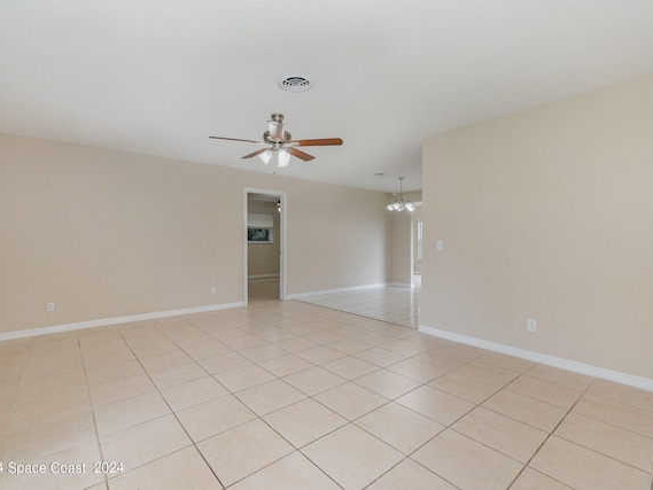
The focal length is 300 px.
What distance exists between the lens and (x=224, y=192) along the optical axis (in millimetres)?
5475

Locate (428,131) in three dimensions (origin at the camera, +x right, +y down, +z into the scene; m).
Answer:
(1.27, -1.41, 3.76)

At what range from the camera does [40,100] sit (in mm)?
2904

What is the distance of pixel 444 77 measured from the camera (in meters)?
2.51

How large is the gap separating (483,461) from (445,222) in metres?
2.72

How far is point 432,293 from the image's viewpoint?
3.95 meters

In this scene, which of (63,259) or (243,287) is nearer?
(63,259)

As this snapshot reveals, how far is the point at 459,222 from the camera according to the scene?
146 inches

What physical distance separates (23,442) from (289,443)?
158cm

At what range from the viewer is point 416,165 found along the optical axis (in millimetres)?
5389

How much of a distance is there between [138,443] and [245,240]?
413 cm

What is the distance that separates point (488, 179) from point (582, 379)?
2.12 metres

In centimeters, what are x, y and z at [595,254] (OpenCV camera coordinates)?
(244, 8, 275)

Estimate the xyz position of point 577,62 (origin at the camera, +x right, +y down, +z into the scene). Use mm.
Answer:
(1904, -1383, 2291)

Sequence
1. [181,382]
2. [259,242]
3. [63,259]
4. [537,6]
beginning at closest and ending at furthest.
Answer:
[537,6]
[181,382]
[63,259]
[259,242]

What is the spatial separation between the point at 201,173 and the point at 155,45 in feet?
10.8

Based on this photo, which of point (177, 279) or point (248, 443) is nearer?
point (248, 443)

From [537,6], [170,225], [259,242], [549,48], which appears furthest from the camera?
[259,242]

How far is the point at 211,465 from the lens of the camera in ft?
5.32

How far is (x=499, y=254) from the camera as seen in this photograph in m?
3.35

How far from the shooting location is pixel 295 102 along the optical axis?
296cm

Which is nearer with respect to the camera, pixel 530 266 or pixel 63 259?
pixel 530 266

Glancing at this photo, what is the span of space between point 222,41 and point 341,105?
127cm
